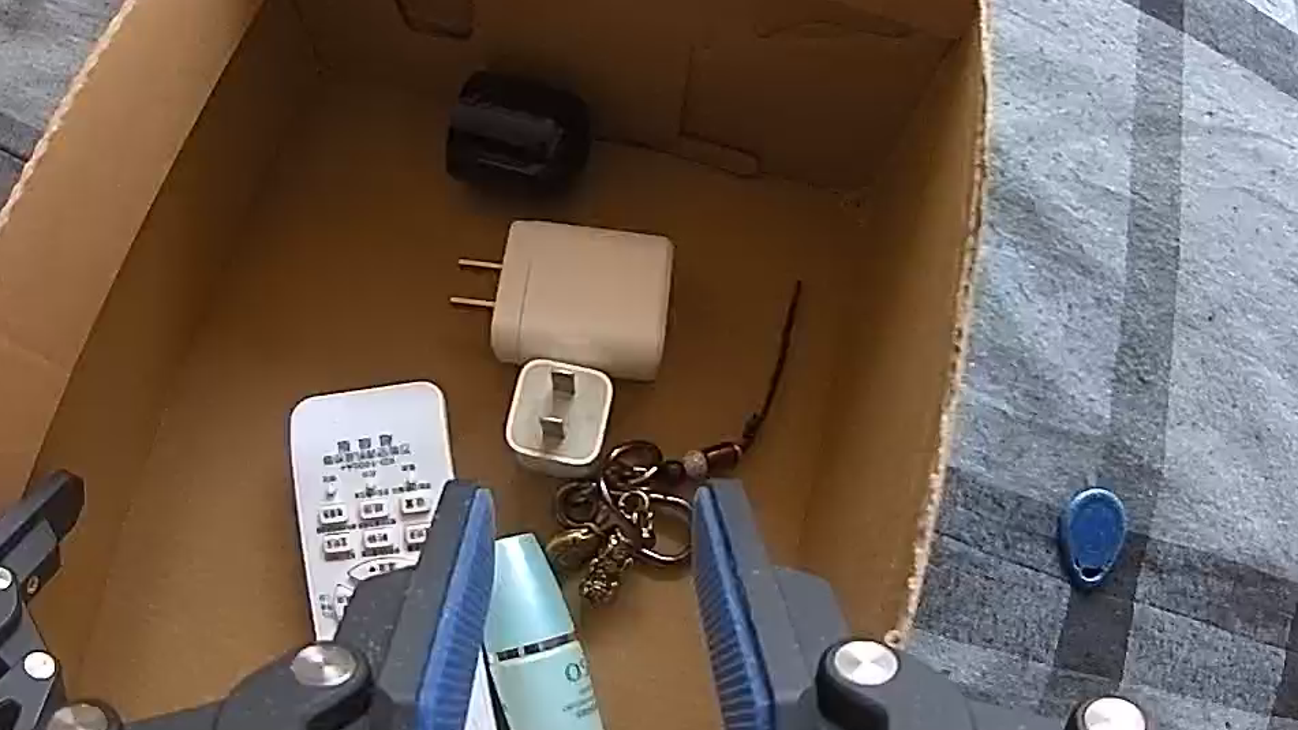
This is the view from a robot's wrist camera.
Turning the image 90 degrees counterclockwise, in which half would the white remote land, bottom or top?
bottom

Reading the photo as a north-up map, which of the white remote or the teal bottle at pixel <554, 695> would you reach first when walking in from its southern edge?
the teal bottle

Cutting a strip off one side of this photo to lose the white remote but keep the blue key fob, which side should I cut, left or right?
left

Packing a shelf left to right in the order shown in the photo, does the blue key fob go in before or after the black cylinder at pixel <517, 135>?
after

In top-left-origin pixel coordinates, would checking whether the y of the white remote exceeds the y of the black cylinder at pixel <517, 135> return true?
yes

